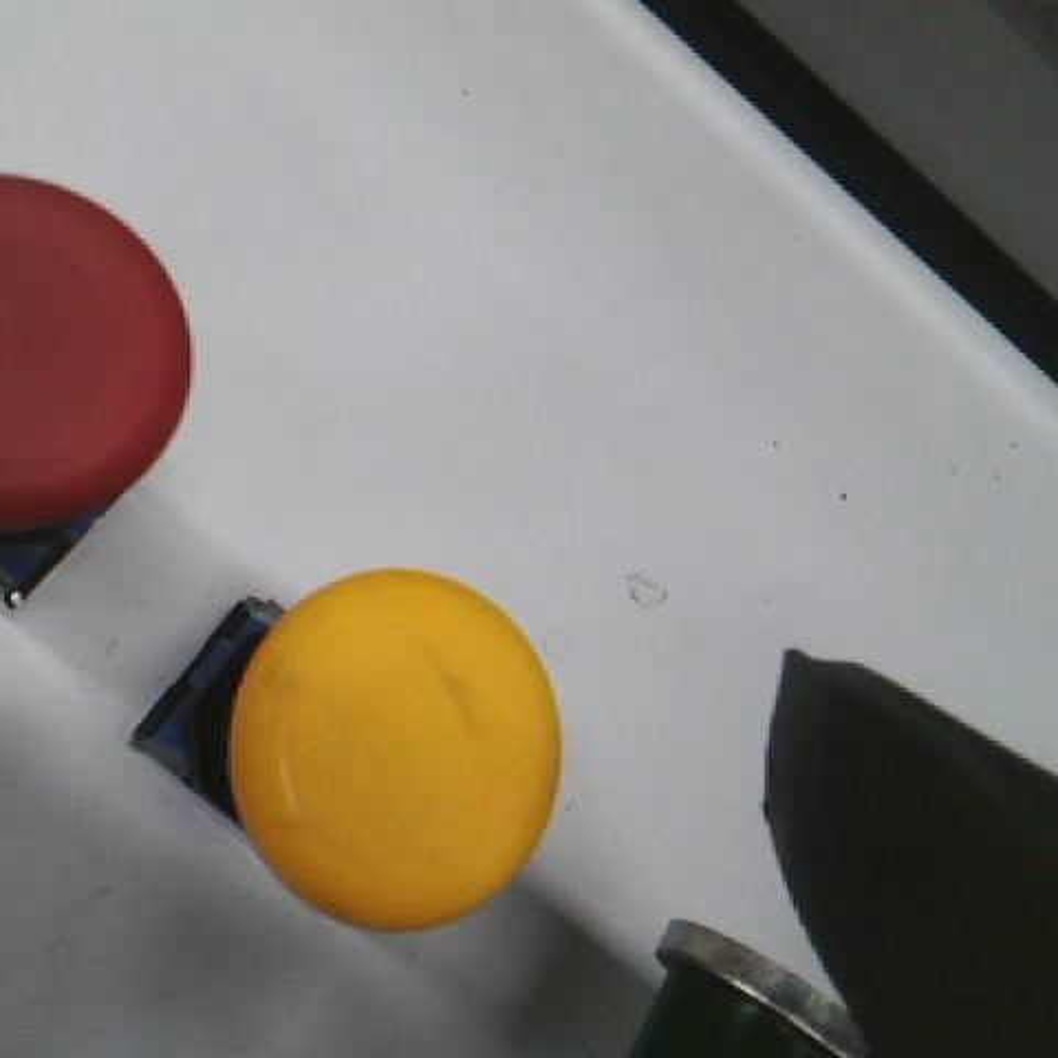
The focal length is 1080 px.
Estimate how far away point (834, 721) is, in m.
0.092
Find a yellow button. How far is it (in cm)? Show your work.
Pixel: (395, 721)
Opposite edges: (394, 571), (394, 929)
Size in the image = 929 - 571 = 358 px
True size ≈ 3.9 cm
Distance = focal length × true size / size in the image = 1080 × 3.9 / 358 = 11.8 cm
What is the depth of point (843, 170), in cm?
26.6
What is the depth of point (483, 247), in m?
0.227
